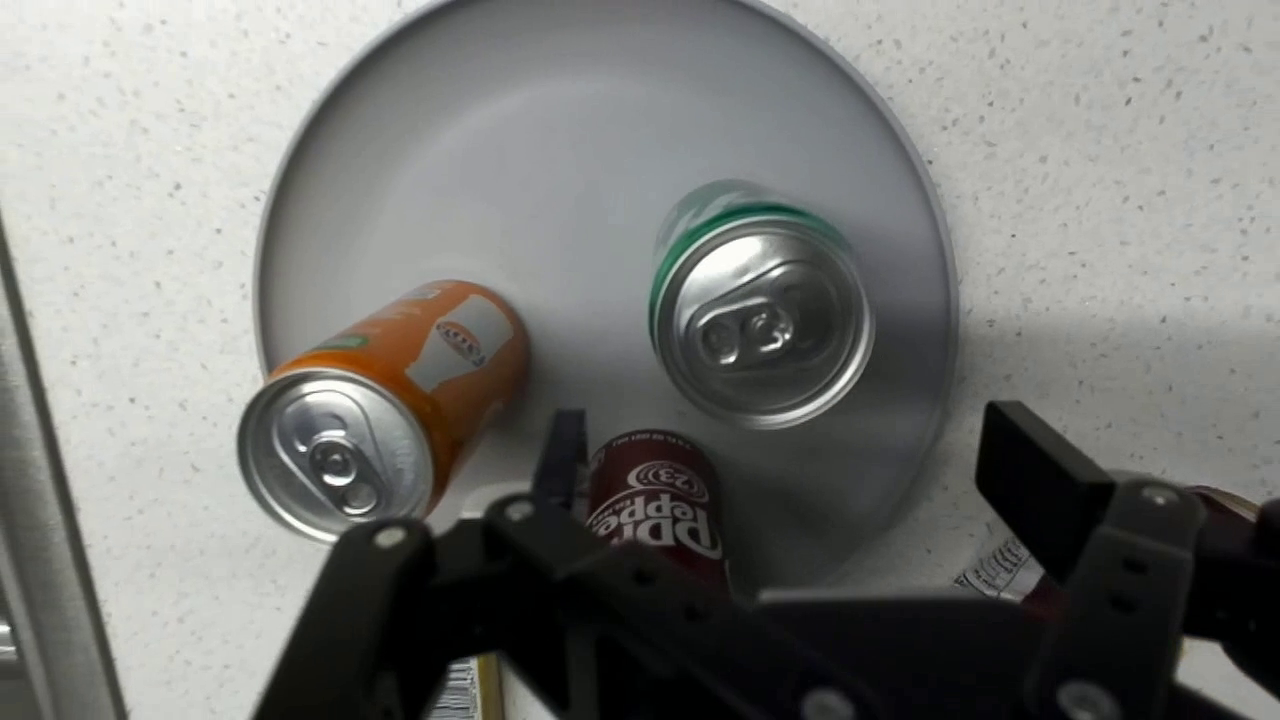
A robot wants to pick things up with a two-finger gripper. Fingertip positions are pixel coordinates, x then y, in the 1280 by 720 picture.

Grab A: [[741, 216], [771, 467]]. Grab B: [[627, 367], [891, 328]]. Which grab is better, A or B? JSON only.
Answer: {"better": "B", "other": "finger_hits_object"}

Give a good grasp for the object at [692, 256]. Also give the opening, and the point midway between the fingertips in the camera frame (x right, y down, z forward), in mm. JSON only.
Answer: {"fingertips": [[627, 355], [881, 244]], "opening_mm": 75, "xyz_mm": [28, -14, 199]}

